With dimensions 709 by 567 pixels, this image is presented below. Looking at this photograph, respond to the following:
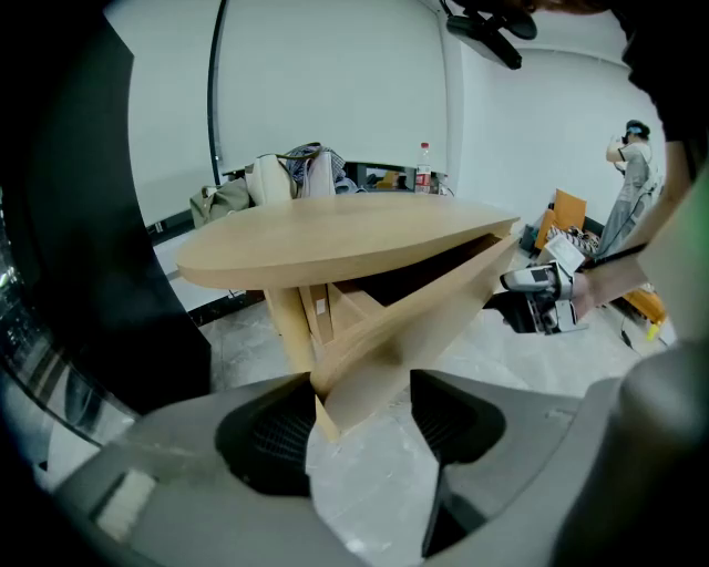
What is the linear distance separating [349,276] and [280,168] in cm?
73.9

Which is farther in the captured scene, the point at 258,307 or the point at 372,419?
the point at 258,307

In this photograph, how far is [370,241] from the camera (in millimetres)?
111

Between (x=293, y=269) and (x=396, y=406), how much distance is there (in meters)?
0.46

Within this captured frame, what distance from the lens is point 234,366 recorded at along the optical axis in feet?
1.55

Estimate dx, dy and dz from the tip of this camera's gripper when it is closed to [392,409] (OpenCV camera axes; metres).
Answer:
(0.082, 0.268, 0.267)

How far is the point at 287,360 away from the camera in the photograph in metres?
0.51

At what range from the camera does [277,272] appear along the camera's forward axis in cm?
8.9

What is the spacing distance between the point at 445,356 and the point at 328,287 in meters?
0.54

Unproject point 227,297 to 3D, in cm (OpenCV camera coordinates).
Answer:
(-60.1, 4.8, 65.3)

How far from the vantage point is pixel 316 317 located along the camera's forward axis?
154 mm

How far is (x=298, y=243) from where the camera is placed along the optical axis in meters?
0.12

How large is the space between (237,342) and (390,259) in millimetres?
709

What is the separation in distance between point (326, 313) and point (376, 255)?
84 millimetres

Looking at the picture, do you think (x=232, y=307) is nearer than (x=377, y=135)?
Yes

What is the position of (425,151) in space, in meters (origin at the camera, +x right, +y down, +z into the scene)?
(0.285, -0.576, 0.563)

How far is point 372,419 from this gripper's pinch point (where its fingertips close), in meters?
0.38

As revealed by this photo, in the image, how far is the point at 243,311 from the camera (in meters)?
0.70

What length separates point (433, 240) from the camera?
0.392 feet

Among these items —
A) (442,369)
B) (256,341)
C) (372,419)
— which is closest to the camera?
(372,419)

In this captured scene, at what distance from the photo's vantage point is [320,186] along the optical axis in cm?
62.9

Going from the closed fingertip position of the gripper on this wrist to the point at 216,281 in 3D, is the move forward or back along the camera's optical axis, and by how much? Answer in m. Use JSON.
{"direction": "back", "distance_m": 0.019}

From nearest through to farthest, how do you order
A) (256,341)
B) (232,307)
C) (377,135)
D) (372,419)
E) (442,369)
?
1. (372,419)
2. (442,369)
3. (256,341)
4. (232,307)
5. (377,135)

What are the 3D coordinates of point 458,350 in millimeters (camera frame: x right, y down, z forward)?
(351, 224, 517)

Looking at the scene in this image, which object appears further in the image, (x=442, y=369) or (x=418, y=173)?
(x=418, y=173)

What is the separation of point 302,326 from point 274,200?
63.8cm

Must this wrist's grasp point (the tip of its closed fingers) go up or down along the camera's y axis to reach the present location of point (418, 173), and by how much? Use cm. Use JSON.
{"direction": "up", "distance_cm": 54.6}
